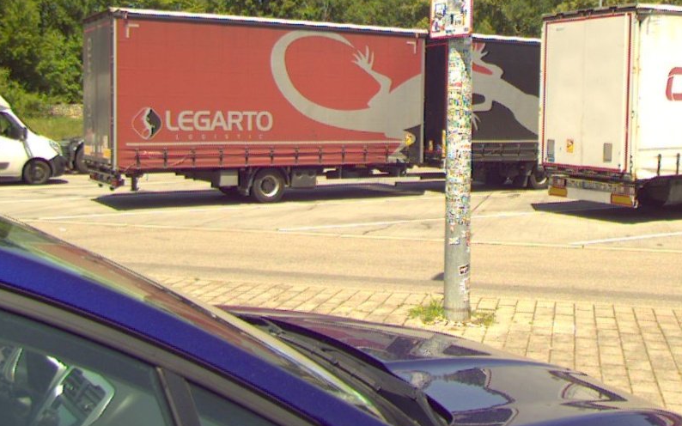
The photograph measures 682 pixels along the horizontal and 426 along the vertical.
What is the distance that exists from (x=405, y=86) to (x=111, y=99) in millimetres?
7260

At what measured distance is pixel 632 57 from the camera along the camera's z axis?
616 inches

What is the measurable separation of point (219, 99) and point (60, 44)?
89.1 feet

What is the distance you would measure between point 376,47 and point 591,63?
573cm

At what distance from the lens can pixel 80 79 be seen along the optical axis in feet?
63.0

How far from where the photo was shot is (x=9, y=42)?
36436 mm

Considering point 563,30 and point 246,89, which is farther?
point 246,89

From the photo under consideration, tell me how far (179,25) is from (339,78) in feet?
13.3

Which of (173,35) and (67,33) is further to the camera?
(67,33)

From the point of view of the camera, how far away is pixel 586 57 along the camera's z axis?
16.5 m

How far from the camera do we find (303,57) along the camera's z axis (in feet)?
63.2

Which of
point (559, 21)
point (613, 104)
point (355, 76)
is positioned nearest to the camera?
point (613, 104)

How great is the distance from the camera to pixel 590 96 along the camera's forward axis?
16.5m

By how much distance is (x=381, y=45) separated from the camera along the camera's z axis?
20.3 meters

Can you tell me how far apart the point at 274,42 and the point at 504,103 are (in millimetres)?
6841

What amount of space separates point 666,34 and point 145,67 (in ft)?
34.2

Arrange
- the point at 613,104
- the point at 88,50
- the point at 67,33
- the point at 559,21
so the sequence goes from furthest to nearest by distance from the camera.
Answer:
the point at 67,33, the point at 88,50, the point at 559,21, the point at 613,104

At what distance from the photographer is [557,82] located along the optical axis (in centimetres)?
1720

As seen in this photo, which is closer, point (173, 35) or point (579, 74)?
point (579, 74)

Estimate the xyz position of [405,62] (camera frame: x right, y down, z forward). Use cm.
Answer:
(160, -358, 2065)

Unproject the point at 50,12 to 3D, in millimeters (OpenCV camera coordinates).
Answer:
(-15365, -10184, 44223)

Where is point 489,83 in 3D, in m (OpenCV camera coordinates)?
(3.91, -3.28, 22.13)

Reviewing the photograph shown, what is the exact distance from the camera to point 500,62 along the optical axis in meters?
22.2
